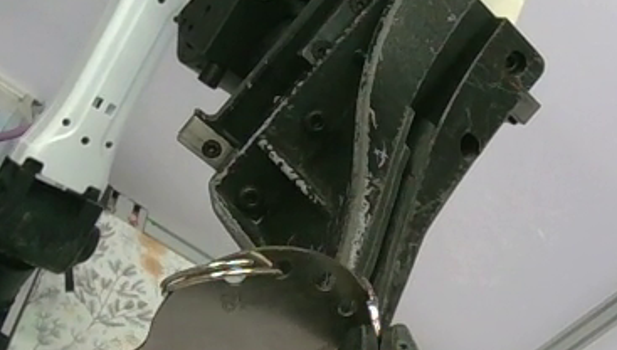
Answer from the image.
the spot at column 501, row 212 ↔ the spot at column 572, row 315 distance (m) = 0.23
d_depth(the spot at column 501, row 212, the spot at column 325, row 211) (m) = 0.76
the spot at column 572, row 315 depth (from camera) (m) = 1.06
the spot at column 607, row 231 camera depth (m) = 0.98
